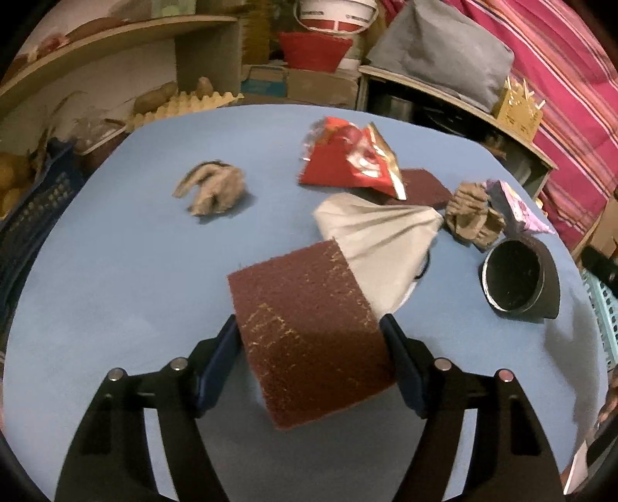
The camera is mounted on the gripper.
Which is at less depth: the point at (x=274, y=215) or the point at (x=393, y=326)? -> the point at (x=393, y=326)
Find which of the point at (x=273, y=372) and the point at (x=173, y=285) lies farther from the camera. -> the point at (x=173, y=285)
The point at (x=276, y=262) — depth? Give it in centimetres. -> 12.5 centimeters
